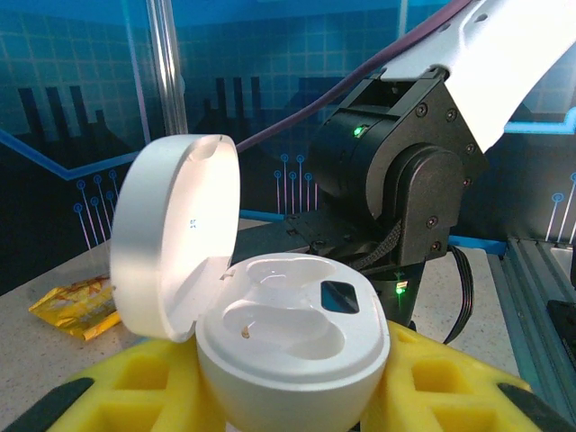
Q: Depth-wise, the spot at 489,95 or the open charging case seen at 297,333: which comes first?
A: The open charging case seen at 297,333
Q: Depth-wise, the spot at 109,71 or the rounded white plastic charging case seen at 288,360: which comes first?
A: The rounded white plastic charging case seen at 288,360
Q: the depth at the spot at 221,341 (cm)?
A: Approx. 6 cm
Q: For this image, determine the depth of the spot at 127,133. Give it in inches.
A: Approx. 29 in
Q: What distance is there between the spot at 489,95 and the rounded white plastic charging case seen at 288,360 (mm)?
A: Approx. 169 mm
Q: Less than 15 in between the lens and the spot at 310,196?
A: No
